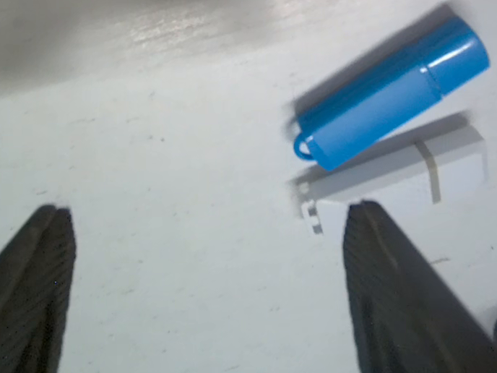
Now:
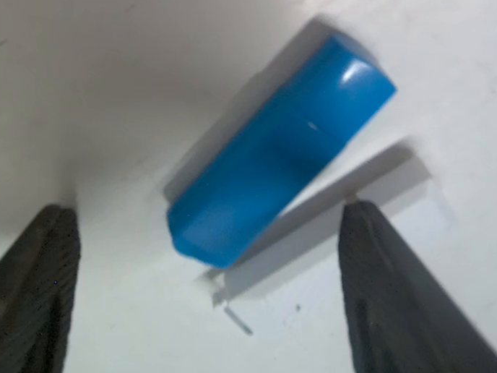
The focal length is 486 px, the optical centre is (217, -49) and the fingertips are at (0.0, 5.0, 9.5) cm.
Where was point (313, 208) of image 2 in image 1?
[401, 141]
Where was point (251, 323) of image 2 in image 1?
[323, 223]
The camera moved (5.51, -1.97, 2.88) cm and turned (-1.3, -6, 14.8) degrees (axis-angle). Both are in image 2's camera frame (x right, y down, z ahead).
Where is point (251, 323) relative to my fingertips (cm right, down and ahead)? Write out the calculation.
Same point in image 1: (323, 223)
Lens distortion: small
Corrected for the turn = (323, 223) rotated by (1.3, 6, -14.8) degrees = (443, 175)
Shift in x = 443 − 251 = 192 px
Pixels from centre = 443 − 217 = 226 px
Depth = (focal length × move right − pixels from centre × move ahead) / shift = (486 × 5.51 − 226 × 2.88) / 192 = (2677.86 − 650.88) / 192 = 2026.98 / 192 = 10.6 cm
Right of the camera ≈ 0.7 cm
Down from the camera ≈ 7.6 cm
Offset = (right, down, depth) − fingertips = (0.7, 7.6, 10.6) − (0.0, 5.0, 9.5) = (0.7, 2.6, 1.1) cm
Is that point where the fingertips would close? no
